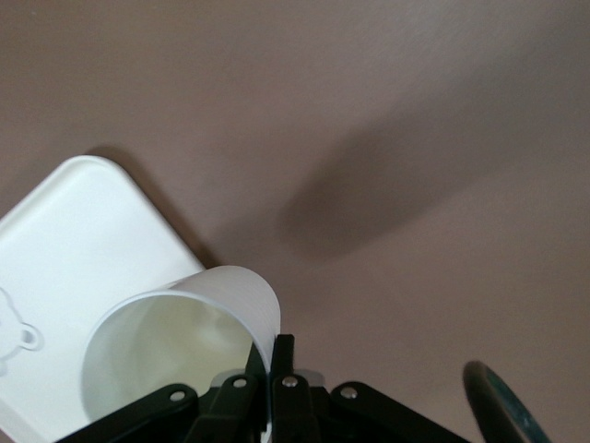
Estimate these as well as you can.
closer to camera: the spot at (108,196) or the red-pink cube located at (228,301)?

Red-pink cube not visible

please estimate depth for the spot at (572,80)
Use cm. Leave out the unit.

21.9

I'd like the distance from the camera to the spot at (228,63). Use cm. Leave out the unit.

24.2

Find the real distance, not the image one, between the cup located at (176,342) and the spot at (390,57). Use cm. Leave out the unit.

21.5

